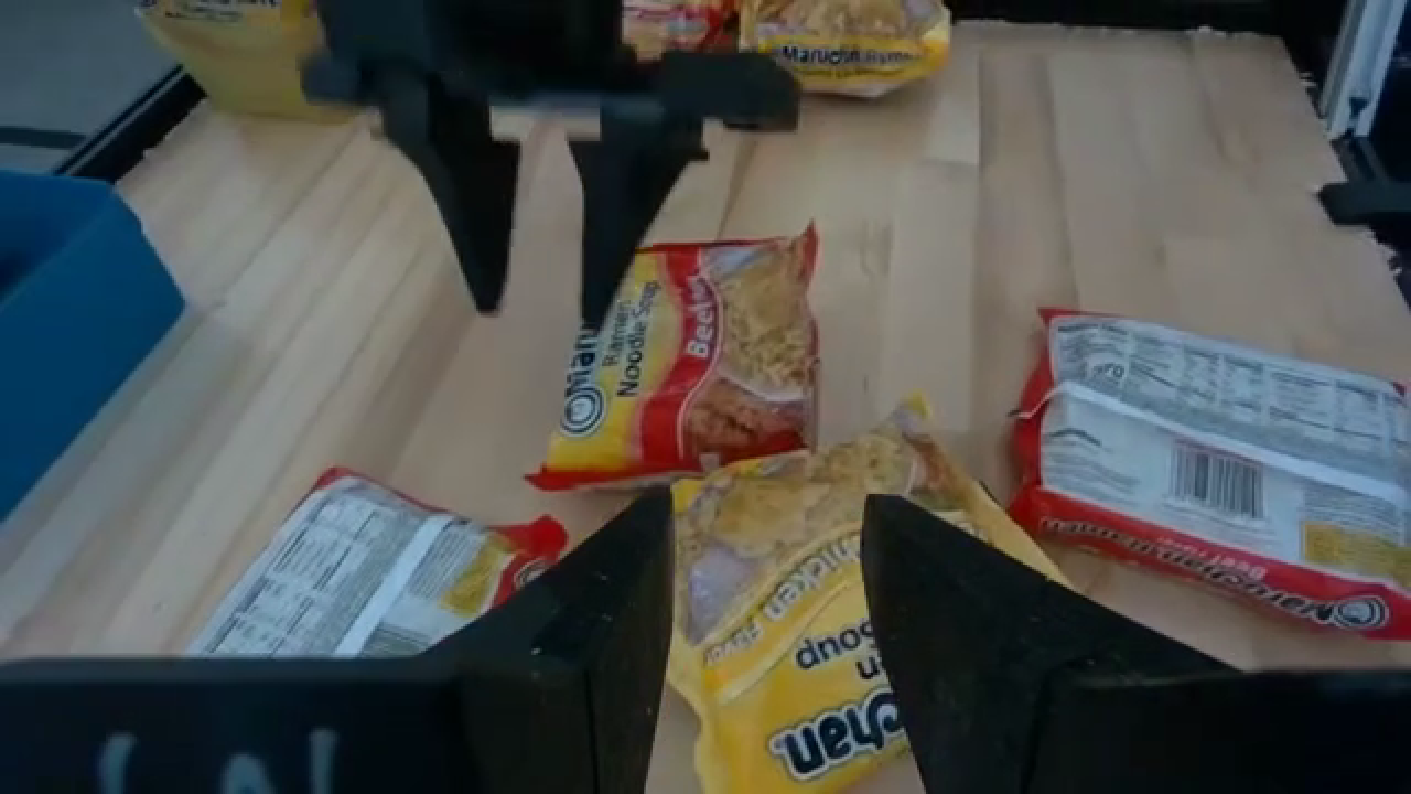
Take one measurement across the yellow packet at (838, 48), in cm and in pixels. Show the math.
Actual span ≈ 11.9 cm
Endpoints: (748, 48), (949, 48)
Apparent span = 949 - 748 = 201 px
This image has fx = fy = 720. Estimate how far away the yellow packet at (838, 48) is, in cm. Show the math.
Depth = focal length × actual span / apparent span = 720 × 11.9 / 201 = 42.6 cm
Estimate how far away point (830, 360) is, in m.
0.337
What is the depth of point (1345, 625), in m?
0.241
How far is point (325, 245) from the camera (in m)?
0.401
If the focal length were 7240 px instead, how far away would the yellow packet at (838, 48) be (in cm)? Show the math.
Depth = focal length × actual span / apparent span = 7240 × 11.9 / 201 = 428.6 cm
